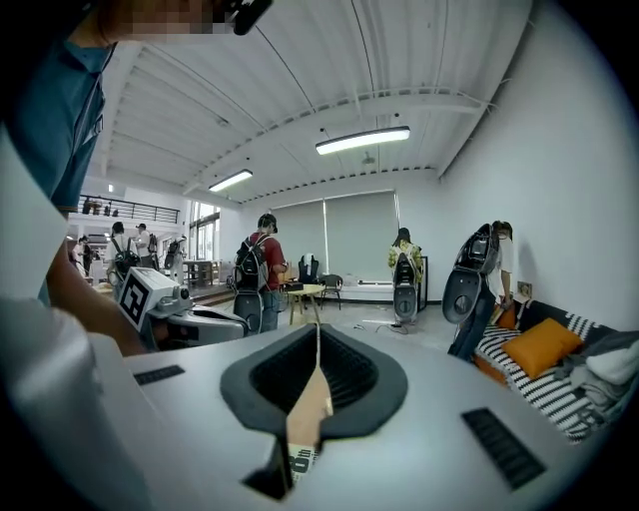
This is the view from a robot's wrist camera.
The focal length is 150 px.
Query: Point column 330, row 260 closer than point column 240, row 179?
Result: no
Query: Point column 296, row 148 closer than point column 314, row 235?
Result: yes
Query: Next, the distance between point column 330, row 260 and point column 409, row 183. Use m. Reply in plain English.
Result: Straight line: 2.55 m.
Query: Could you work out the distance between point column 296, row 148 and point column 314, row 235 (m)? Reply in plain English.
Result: Approximately 2.11 m.
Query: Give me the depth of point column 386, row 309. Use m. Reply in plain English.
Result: That's 2.73 m.
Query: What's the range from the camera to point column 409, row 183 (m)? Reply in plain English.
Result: It's about 2.82 m away.
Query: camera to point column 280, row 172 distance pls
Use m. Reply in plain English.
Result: Looks like 2.85 m.
